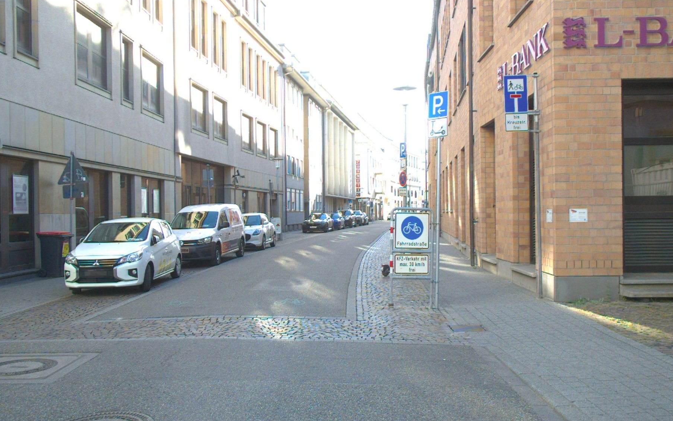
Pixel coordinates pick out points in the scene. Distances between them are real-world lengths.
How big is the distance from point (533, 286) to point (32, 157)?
11646 millimetres

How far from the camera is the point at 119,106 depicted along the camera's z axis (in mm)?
19434

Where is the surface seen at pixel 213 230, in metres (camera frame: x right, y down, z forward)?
(-3.70, 0.58, 18.13)

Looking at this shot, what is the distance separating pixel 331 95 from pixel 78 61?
5230 centimetres

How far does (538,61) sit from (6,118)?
37.1 ft

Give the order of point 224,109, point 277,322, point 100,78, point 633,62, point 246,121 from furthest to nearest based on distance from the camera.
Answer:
point 246,121 → point 224,109 → point 100,78 → point 633,62 → point 277,322

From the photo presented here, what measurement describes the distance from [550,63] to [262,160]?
29990 mm

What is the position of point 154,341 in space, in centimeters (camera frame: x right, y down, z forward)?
(-218, 150, 722)

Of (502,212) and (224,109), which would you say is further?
(224,109)

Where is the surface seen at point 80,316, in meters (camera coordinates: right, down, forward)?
(-4.17, 1.64, 9.82)

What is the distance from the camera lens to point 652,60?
10.1m

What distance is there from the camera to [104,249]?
40.3 feet

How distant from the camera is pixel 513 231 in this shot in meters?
12.9

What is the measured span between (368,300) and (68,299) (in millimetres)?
5977

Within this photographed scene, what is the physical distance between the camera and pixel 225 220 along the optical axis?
1954 cm

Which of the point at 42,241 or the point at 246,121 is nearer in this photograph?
the point at 42,241

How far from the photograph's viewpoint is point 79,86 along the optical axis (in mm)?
16749

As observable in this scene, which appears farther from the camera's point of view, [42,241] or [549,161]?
[42,241]

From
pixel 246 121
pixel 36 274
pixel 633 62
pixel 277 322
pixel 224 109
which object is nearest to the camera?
pixel 277 322

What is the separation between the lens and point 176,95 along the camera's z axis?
25.3m

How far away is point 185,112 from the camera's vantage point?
1023 inches

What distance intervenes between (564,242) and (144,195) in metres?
16.0

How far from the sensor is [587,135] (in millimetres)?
10132
